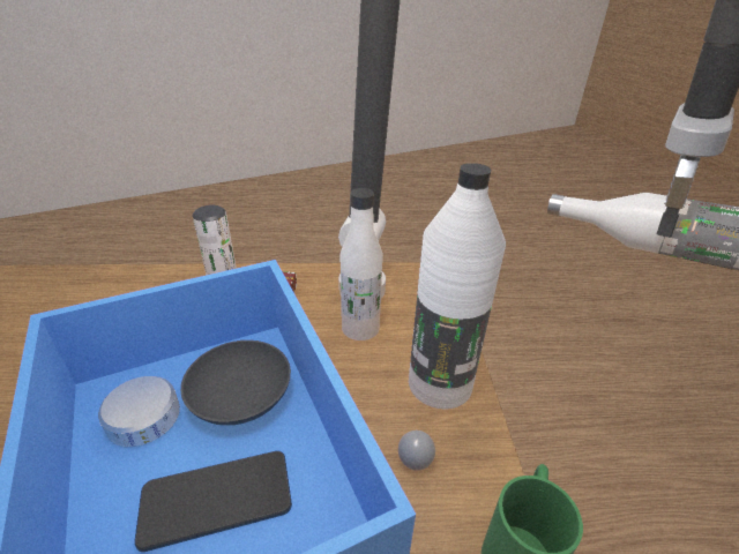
Please report the distance between the lens and the phone at pixel (211, 500). Give it in feet. Digits only. -> 1.5
Say the depth of point (229, 387). Give it in feet. Digits only. -> 2.0
Tell me the distance between the camera and the bottle at pixel (360, 270). Give it in feet. Digits only. -> 2.0
Estimate the real-world distance between the phone at pixel (211, 500) and point (150, 225). Give it in feet. Digits only. -> 7.5
Find the real distance, not the image one, between the bottle at pixel (360, 270) and the bowl at pixel (236, 382). Give it in feet. Digits only. -> 0.7
What is the distance between the camera and the bowl at pixel (236, 382) in feet? Digits only. -> 2.0
